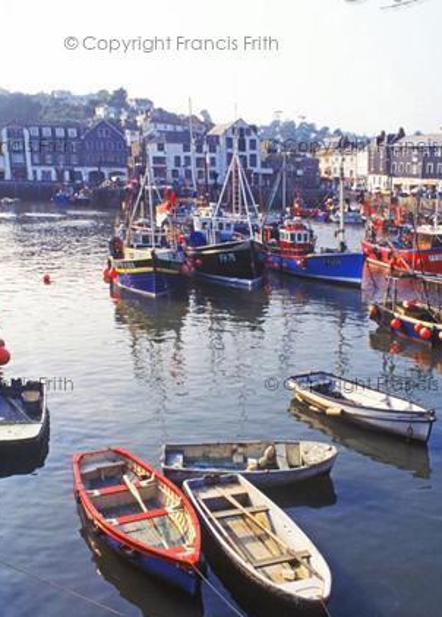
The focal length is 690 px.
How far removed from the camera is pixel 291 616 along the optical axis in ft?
46.9

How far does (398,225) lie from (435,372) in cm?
4715

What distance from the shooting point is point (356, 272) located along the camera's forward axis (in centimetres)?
5607

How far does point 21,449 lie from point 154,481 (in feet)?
20.6

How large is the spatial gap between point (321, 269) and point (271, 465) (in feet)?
126

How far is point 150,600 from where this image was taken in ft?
49.3

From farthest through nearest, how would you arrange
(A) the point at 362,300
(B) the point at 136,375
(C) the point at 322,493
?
(A) the point at 362,300
(B) the point at 136,375
(C) the point at 322,493

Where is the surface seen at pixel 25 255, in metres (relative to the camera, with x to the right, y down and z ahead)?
(-20.83, -5.65, 72.79)

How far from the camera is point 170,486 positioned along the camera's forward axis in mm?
17665

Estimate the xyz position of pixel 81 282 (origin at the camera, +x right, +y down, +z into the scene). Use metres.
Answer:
(-11.76, -2.12, 57.50)

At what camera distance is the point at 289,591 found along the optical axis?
1384 centimetres

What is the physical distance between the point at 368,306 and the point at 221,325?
12.2 metres

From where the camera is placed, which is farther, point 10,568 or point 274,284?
point 274,284

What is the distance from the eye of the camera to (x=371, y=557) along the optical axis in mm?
17004

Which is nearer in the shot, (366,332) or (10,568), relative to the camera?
(10,568)

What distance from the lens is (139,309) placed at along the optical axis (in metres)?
47.9

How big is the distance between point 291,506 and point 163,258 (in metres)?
33.0

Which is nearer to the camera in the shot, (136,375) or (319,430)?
(319,430)

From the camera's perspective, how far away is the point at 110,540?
1593 centimetres

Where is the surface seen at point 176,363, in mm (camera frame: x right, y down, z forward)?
(-2273, 2797, 34612)

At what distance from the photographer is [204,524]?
17.3 metres

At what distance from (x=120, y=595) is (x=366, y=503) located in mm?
8140

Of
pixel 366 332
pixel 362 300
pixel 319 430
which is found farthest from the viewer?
pixel 362 300
